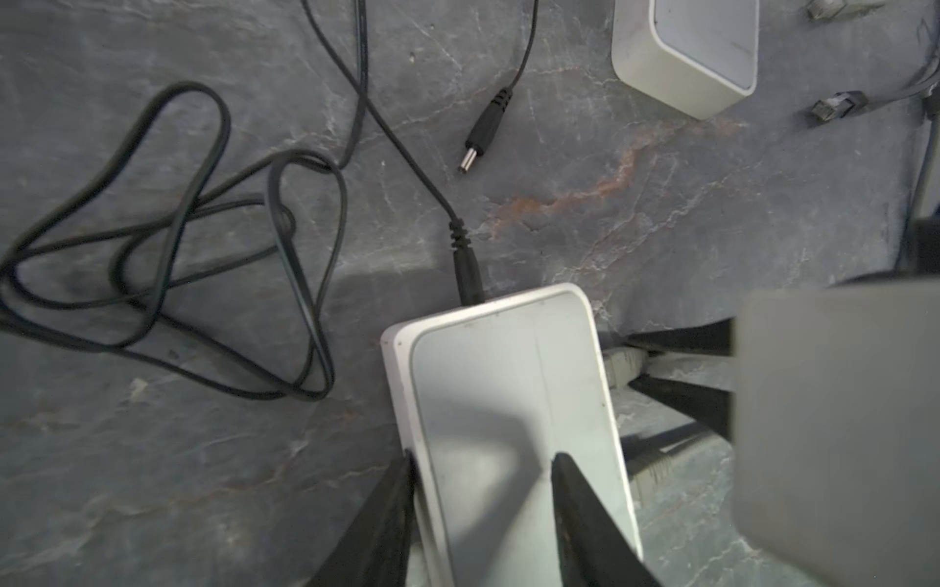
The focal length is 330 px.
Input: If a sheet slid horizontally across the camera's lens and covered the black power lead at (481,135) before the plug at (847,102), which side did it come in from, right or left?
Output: left
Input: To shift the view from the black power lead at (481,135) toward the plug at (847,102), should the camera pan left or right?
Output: right
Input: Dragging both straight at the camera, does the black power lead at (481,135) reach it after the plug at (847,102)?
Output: no
